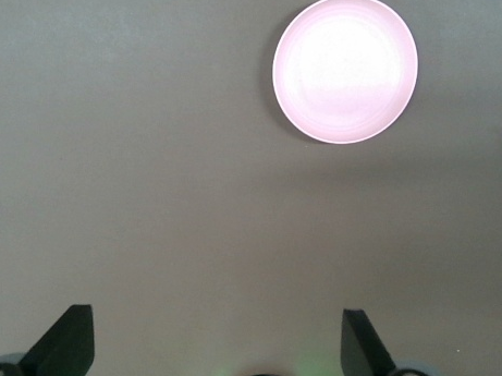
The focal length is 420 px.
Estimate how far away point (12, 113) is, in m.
0.615
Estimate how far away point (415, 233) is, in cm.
66.7
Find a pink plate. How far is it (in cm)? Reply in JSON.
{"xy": [346, 59], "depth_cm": 58.8}
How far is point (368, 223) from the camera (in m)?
0.663
